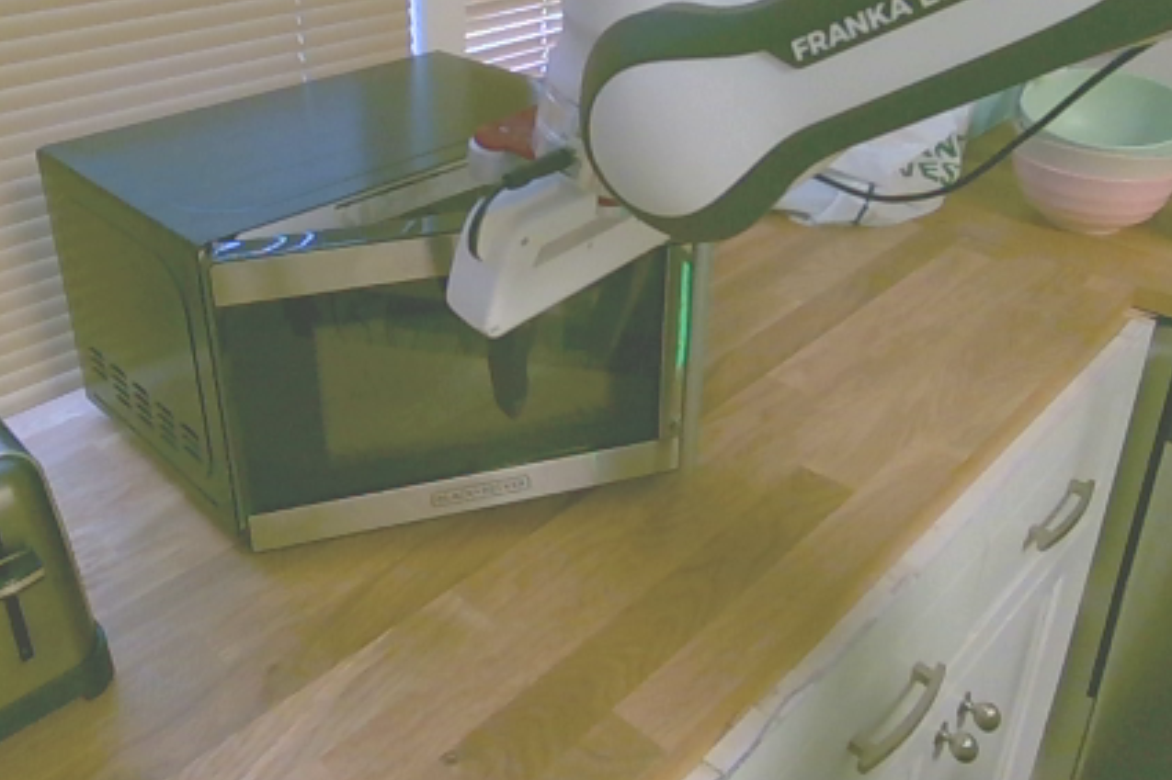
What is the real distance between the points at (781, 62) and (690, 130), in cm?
4.4
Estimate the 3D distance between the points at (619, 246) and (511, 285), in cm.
9.6
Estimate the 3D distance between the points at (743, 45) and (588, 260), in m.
0.243
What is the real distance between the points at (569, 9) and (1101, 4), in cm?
26.4
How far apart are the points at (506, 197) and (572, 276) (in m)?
0.087
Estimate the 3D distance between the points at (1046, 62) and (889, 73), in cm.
5.0
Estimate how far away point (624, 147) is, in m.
0.443
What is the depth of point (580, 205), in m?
0.591
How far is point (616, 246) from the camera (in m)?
0.648
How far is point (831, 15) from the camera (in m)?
0.387
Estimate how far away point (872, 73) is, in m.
0.387
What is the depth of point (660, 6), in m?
0.521
